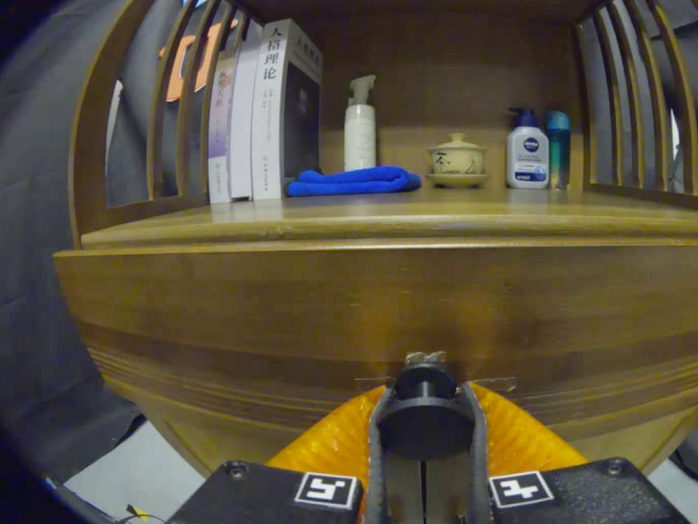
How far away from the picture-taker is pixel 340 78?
0.490m

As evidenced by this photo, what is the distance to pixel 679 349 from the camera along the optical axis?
4.49 inches

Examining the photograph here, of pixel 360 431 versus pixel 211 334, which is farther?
pixel 211 334

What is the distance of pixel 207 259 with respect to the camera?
15.6 centimetres

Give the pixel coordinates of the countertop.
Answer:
(422, 220)

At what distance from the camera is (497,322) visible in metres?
0.135

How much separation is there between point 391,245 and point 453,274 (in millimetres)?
29

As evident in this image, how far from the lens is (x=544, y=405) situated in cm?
14.6

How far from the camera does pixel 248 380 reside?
0.180m

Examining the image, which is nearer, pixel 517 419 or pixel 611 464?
pixel 611 464

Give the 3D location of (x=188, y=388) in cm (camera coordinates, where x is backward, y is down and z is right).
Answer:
(-20.0, 10.2, -12.4)

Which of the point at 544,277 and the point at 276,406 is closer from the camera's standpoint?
the point at 544,277

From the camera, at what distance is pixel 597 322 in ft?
0.406

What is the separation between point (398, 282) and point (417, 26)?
586 millimetres

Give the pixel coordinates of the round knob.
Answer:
(422, 398)

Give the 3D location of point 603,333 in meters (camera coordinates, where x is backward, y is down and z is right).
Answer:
(-0.125, 0.044, 0.126)

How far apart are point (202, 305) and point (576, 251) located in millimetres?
190

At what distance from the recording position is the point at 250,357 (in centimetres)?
17.2

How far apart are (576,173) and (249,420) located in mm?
568
